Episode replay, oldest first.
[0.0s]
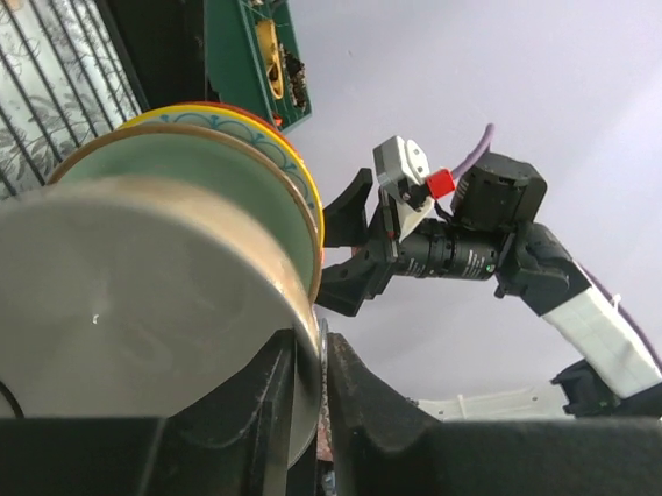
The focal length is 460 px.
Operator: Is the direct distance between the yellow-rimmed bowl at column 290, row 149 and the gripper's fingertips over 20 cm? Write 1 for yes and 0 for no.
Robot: 0
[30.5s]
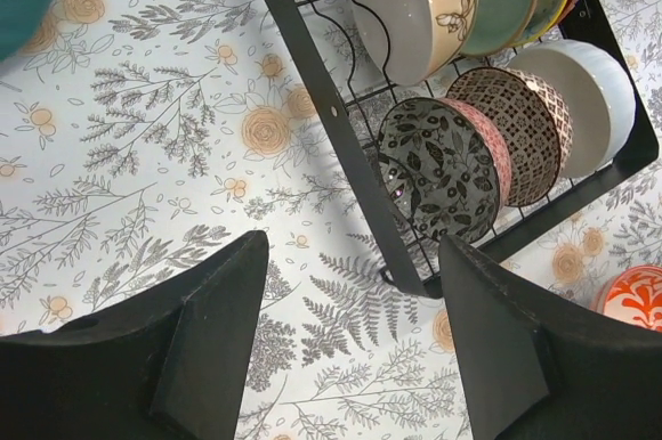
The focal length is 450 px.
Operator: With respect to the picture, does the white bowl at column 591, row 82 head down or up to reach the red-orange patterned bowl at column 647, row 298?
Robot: down
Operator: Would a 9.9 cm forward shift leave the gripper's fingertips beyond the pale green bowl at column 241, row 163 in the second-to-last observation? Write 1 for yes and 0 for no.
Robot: 1
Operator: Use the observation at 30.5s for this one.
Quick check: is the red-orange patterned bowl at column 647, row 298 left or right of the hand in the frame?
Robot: right
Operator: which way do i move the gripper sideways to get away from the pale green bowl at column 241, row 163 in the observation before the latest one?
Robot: right
